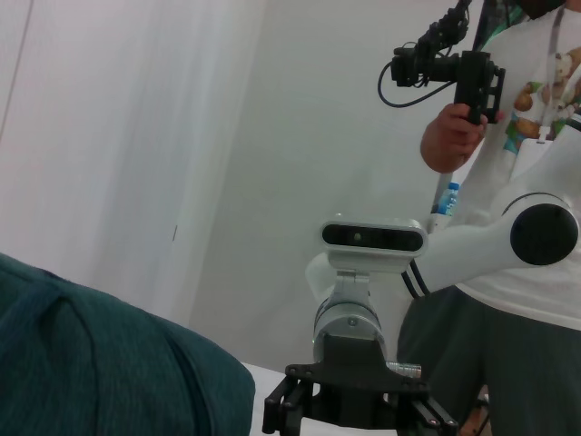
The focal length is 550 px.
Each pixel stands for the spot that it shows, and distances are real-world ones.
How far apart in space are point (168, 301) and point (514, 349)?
84.9cm

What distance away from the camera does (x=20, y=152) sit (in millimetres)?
713

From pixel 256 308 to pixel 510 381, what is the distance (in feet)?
2.81

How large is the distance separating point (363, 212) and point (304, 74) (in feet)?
1.54

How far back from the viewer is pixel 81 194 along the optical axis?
2.904 feet

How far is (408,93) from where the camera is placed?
173.7 centimetres

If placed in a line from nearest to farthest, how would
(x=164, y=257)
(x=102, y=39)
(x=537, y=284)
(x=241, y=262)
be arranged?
(x=102, y=39)
(x=537, y=284)
(x=164, y=257)
(x=241, y=262)

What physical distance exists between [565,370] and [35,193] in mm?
894

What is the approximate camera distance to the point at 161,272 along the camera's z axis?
1.35m

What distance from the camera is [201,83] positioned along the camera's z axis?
129.8cm

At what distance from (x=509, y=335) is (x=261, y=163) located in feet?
3.09

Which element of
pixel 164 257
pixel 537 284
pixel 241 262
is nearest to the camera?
pixel 537 284

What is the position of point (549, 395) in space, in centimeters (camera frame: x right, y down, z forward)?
(45.7, 30.3, 96.5)

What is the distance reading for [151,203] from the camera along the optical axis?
117.5cm

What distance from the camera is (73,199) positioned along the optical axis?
2.843ft

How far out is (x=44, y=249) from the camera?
2.710 feet

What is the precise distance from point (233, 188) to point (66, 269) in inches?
33.94

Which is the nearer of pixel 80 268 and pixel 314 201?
pixel 80 268

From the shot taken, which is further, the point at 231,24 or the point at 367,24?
the point at 367,24

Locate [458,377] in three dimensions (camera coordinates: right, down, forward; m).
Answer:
(0.346, 0.312, 1.109)

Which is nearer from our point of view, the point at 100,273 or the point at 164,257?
the point at 100,273

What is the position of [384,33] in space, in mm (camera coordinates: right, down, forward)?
(312, -587, 1743)

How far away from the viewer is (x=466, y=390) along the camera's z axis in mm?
1107
